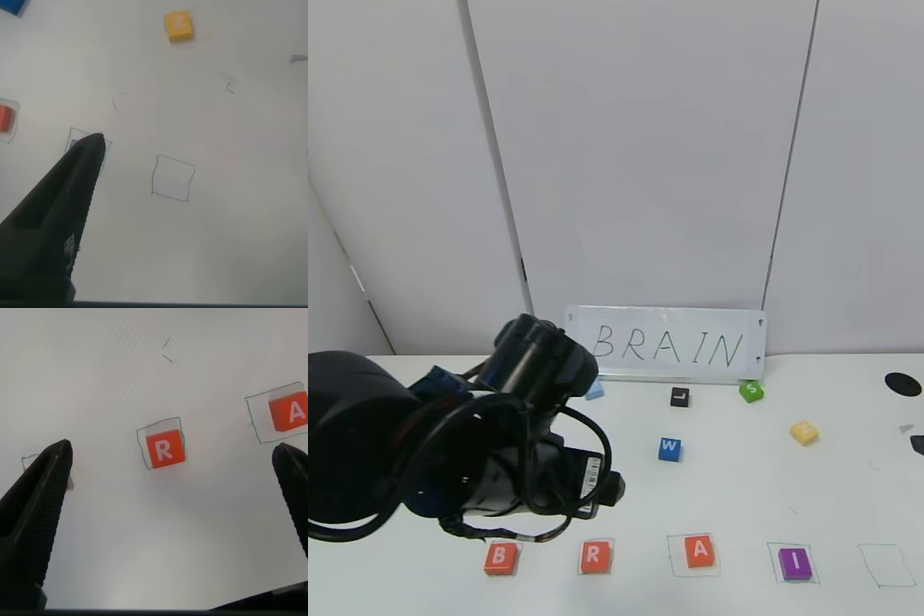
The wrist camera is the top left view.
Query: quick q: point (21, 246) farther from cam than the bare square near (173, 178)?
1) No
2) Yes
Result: 1) No
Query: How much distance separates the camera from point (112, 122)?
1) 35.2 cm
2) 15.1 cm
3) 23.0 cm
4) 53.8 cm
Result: 1) 35.2 cm
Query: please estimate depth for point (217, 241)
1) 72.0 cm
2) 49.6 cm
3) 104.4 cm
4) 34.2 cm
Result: 4) 34.2 cm
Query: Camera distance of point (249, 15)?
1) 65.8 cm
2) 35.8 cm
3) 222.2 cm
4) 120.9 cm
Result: 2) 35.8 cm
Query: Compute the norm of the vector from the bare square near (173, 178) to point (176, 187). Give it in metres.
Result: 0.012 m
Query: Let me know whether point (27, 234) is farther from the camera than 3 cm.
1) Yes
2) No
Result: 1) Yes
